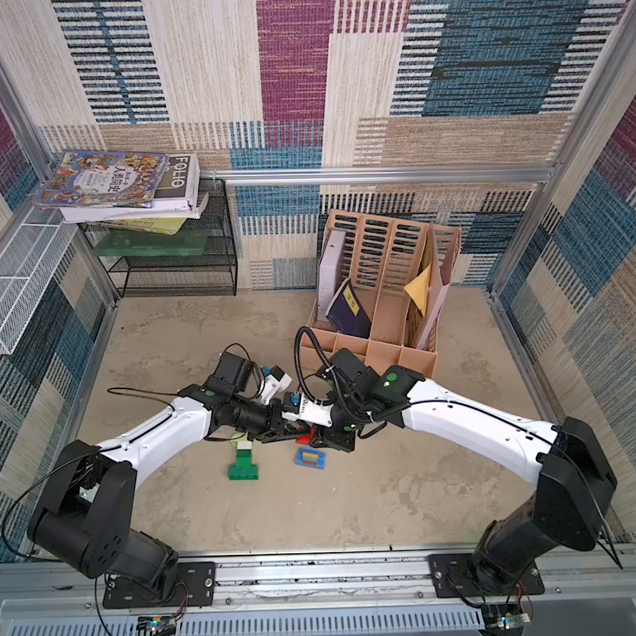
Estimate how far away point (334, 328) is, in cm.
98.8
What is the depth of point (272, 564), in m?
0.786
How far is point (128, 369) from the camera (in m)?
1.064
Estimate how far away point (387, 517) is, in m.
0.826
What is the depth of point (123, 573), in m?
0.552
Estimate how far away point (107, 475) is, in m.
0.441
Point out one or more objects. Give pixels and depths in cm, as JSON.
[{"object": "long green lego brick", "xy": [236, 473], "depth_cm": 86.5}, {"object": "white book in organizer", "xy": [332, 263], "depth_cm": 99.7}, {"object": "dark purple book", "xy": [346, 312], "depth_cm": 104.3}, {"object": "yellow envelope", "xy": [418, 289], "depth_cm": 87.9}, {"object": "black wire shelf rack", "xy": [143, 261], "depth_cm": 116.9}]
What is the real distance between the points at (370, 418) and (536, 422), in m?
0.206
